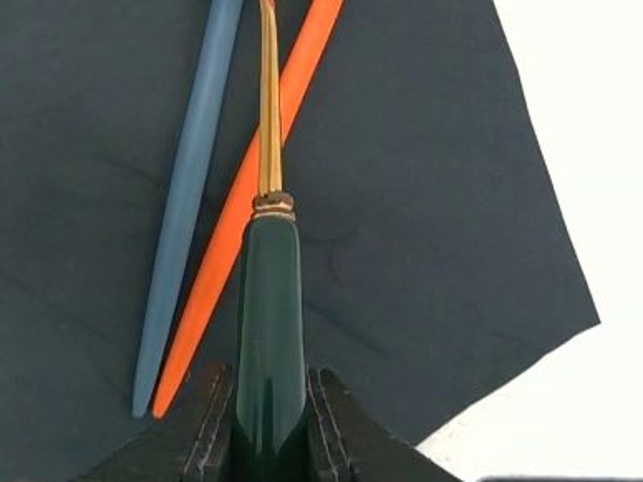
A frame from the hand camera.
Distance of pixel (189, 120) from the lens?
167 millimeters from the camera.
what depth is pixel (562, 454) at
Roughly 234 millimeters from the viewpoint.
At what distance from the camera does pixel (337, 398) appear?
The depth is 114 millimeters.
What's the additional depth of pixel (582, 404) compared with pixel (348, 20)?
My estimate is 51 millimeters.
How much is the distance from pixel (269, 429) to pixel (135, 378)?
Estimated: 91 millimeters.
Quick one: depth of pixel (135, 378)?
Somewhere near 174 millimeters.
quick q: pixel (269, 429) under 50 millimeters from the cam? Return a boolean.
False
